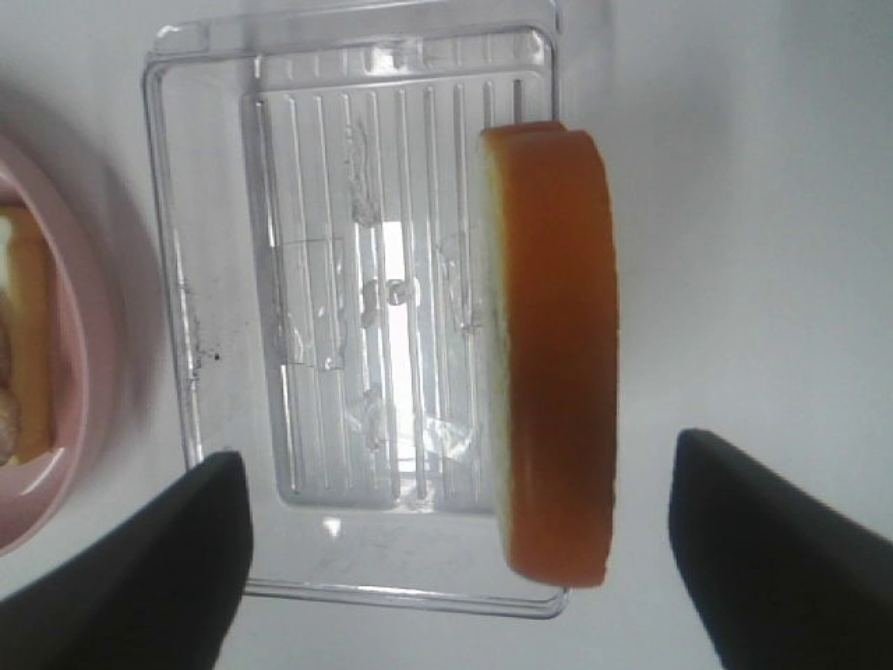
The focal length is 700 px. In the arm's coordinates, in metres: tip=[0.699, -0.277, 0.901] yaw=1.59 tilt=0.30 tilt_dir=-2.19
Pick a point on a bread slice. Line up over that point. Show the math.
Bread slice: pixel (551, 351)
Where the gripper would land: (532, 322)
Offset right in the picture ≈ 0.016 m
Offset up in the picture ≈ 0.025 m (measured parallel to the ground, though from here the point appears below the landing spot)
Picture right, in the arm's axes = (cos(yaw), sin(yaw)) = (cos(1.59), sin(1.59)) = (-0.019, 1.000)
Picture up, in the arm's axes = (-sin(yaw), cos(yaw)) = (-1.000, -0.019)
Move = offset right × picture right + offset up × picture up = 0.016 × (-0.019, 1.000) + 0.025 × (-1.000, -0.019) = (-0.025, 0.016) m
Target = tip + move = (0.699, -0.277) + (-0.025, 0.016) = (0.674, -0.261) m
Length of the move = √((-0.025)² + 0.016²) = 0.030 m
Lined up before moving (within 0.02 m)? 0.030 ≥ 0.02, so no
